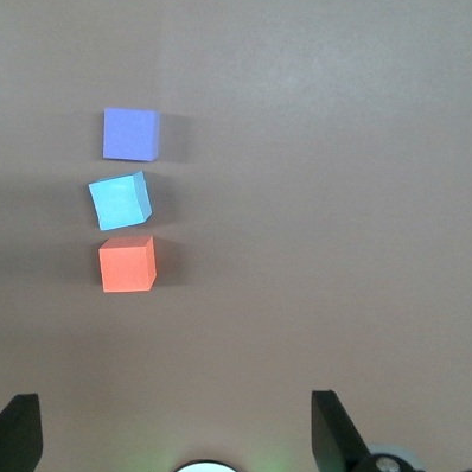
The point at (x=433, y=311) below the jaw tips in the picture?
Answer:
no
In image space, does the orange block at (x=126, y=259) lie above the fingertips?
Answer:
yes
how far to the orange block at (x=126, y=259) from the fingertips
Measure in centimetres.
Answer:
44.2 cm
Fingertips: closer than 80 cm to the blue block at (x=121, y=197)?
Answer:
yes
